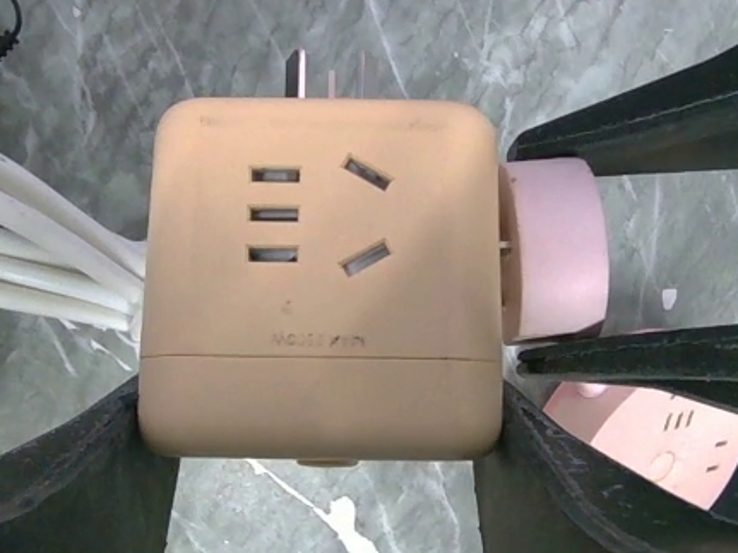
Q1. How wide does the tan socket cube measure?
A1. 5.4 centimeters

